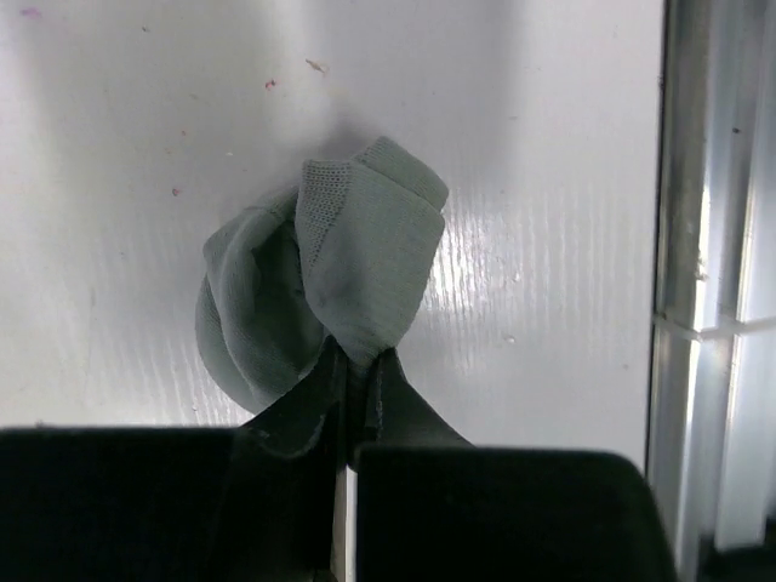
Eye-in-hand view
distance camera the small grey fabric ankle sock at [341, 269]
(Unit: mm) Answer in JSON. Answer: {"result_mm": 119}
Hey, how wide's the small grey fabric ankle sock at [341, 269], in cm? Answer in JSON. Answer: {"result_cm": 5.2}
